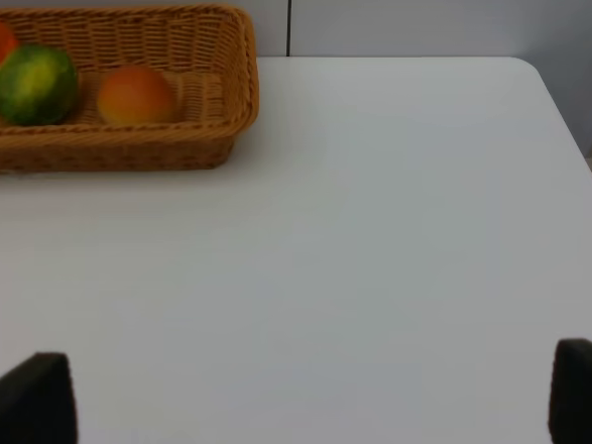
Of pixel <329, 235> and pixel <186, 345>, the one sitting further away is pixel <329, 235>.
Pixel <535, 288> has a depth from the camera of 18 inches.
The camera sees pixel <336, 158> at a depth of 22 inches.
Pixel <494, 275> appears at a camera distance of 18 inches.
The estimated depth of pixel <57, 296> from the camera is 18 inches.
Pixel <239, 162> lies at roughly 21 inches from the camera.
